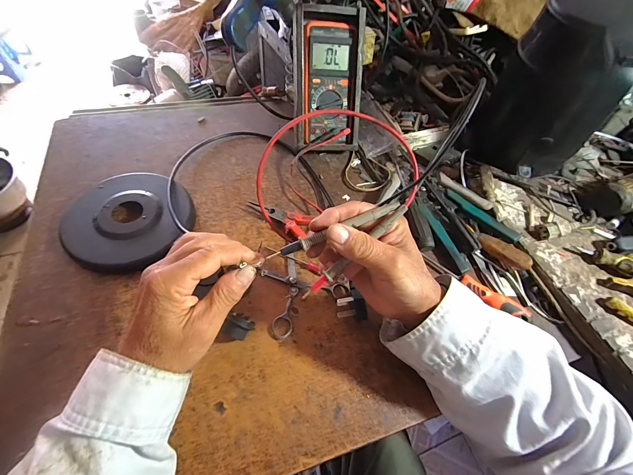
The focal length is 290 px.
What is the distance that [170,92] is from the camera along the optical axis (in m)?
1.166

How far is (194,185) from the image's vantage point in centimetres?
45.6

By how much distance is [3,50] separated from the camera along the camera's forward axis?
181.4cm

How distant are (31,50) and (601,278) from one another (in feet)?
9.984

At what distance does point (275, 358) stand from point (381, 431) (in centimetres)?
13.4

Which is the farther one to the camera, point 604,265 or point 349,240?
point 604,265

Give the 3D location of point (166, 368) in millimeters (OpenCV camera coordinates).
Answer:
(-113, 99, 222)

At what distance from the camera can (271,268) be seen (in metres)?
0.396

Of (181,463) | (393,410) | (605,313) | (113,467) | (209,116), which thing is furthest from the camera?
(209,116)

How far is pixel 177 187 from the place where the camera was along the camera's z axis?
1.419 ft

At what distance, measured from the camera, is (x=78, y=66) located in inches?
80.31

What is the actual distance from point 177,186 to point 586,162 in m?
0.729

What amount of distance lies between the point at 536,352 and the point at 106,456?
1.233 ft

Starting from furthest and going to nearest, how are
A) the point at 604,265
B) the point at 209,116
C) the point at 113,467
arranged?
the point at 209,116 → the point at 604,265 → the point at 113,467

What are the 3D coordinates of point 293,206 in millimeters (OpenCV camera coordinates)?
(-35, -47, 454)

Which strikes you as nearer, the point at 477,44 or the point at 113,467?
the point at 113,467

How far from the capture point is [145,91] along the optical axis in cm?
165.9

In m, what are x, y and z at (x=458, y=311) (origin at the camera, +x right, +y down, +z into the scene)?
(0.129, 0.067, 0.266)

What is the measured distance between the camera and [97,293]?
348 millimetres

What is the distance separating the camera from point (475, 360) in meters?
0.266

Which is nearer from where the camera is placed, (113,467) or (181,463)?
(113,467)

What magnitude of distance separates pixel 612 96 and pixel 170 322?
1.635 ft

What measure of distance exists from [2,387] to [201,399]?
7.40 inches
